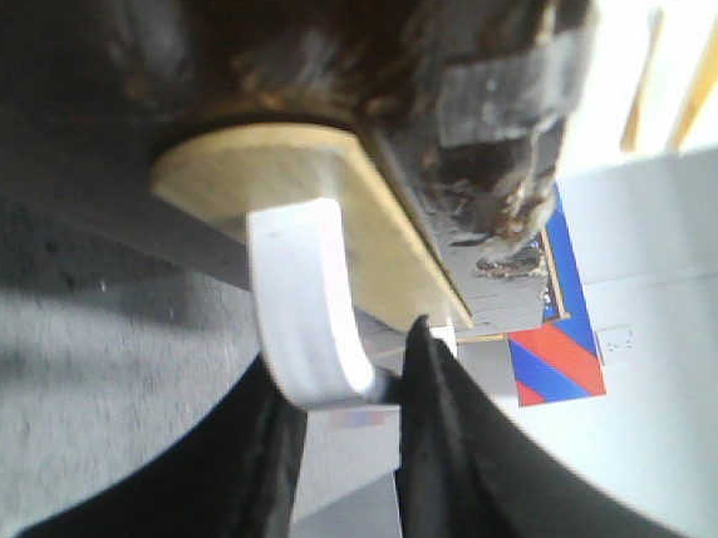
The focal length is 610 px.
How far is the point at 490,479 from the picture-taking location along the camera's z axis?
0.078m

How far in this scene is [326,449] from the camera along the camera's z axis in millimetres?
556

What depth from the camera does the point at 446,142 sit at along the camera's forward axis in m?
0.079

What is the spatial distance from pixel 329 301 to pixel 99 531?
37mm

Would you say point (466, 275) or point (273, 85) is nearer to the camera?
point (273, 85)

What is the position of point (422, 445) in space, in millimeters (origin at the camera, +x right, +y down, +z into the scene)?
(11, 30, 105)

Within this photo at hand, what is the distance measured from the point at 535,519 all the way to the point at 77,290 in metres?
0.256

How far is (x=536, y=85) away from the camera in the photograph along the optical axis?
0.070m

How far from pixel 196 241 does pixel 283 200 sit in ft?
0.101

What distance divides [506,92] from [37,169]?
0.186 ft

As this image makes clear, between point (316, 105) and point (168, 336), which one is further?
point (168, 336)

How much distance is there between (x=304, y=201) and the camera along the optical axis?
0.082 meters

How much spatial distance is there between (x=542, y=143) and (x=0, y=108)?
6.6 centimetres

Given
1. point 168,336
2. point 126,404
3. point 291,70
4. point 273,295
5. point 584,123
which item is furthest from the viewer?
point 168,336

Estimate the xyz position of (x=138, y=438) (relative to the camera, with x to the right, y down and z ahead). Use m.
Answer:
(-0.107, 0.082, 0.303)

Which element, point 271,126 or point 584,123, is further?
point 584,123

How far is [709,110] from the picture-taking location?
0.416 ft

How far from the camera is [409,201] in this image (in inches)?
3.76

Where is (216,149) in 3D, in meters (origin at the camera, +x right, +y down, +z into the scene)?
(-0.016, -0.013, 0.067)

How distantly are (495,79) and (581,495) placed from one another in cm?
5.0

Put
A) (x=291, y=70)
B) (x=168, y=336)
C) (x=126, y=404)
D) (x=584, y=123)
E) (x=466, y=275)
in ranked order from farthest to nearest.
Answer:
(x=168, y=336)
(x=126, y=404)
(x=466, y=275)
(x=584, y=123)
(x=291, y=70)

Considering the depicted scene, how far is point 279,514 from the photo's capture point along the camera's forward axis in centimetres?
9.2

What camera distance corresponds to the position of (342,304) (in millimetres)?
85
